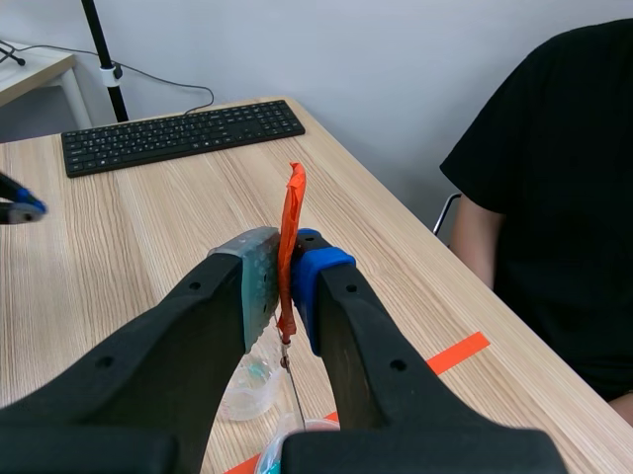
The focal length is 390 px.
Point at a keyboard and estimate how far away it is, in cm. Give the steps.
Pixel: (124, 145)
Edge pixels: (63, 156), (295, 118)
Apparent span = sqrt((295 - 63)^2 + (156 - 118)^2) = 235 px
Physical span: about 41.2 cm
Distance from the camera = focal length * physical span / apparent span = 390 * 41.2 / 235 = 68.4 cm
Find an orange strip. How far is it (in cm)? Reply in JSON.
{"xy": [467, 348], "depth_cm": 46.2}
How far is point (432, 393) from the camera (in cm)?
6.1
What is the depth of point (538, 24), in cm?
69.0
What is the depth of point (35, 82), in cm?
83.0
